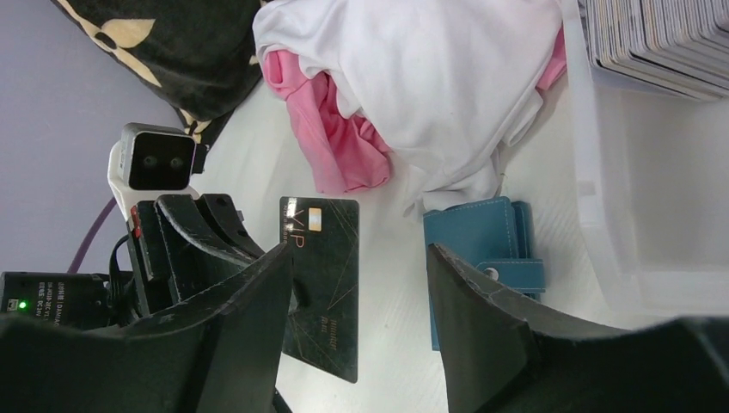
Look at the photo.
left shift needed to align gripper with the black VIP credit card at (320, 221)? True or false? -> True.
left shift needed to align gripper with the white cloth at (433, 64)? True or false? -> False.
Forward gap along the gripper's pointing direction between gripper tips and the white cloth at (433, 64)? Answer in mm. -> Approximately 160 mm.
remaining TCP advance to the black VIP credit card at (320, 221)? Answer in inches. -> Approximately 1.0 in.
